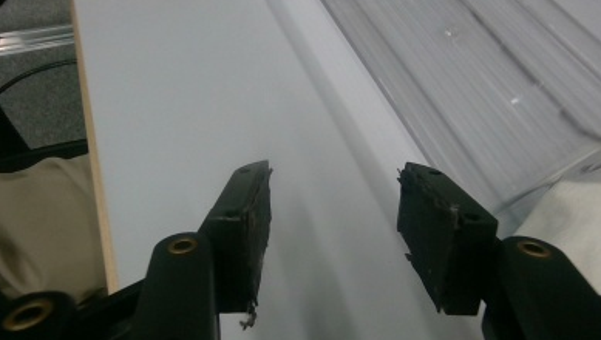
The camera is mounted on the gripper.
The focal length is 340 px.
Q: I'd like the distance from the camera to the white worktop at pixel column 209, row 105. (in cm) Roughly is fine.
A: approx. 20 centimeters
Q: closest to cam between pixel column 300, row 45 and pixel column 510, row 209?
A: pixel column 510, row 209
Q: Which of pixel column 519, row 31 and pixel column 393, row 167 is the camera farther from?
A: pixel column 519, row 31
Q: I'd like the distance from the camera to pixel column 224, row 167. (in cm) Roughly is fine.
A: approx. 18 centimeters
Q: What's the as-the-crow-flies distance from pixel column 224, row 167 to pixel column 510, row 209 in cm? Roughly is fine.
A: approx. 16 centimeters
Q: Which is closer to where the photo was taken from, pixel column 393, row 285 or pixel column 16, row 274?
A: pixel column 393, row 285
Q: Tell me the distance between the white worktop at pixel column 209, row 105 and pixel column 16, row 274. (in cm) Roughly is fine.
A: approx. 17 centimeters
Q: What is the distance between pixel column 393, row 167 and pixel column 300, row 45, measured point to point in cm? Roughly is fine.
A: approx. 11 centimeters
